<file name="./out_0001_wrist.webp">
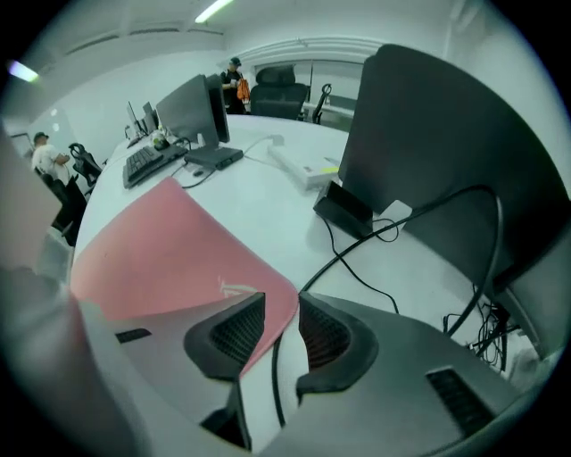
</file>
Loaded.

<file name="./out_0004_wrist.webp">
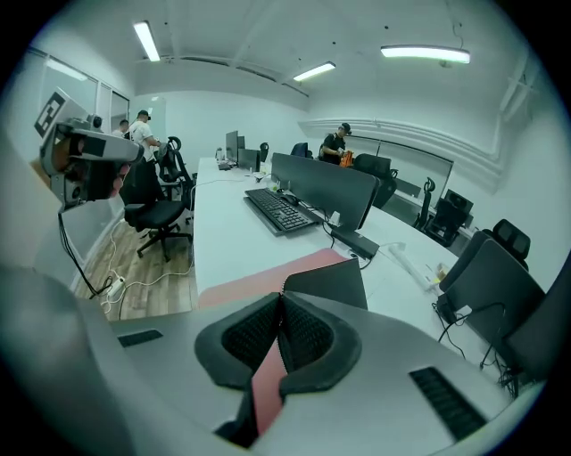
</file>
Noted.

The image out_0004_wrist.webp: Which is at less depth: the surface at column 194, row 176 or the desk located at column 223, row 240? It looks like the desk located at column 223, row 240 is nearer.
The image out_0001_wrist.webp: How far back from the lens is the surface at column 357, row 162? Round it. Somewhere near 18 cm.
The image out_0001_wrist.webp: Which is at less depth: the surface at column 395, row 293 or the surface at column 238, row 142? The surface at column 395, row 293 is nearer the lens.
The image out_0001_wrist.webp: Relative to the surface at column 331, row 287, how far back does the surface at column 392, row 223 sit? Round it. Looks like 4 cm.
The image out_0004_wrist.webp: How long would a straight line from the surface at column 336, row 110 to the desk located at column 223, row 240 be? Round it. I get 457 cm.
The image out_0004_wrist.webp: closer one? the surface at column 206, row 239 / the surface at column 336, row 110 Closer: the surface at column 206, row 239
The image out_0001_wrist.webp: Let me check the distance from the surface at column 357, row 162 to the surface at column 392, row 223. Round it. The distance is about 12 cm.
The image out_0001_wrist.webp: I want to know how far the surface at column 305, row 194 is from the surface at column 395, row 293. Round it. Roughly 22 cm.
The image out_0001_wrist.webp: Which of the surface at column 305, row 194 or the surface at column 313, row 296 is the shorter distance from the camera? The surface at column 313, row 296 is closer.
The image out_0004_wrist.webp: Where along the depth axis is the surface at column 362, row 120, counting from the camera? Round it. Close to 231 cm.
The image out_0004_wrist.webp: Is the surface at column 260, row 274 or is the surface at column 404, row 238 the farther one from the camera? That's the surface at column 404, row 238.
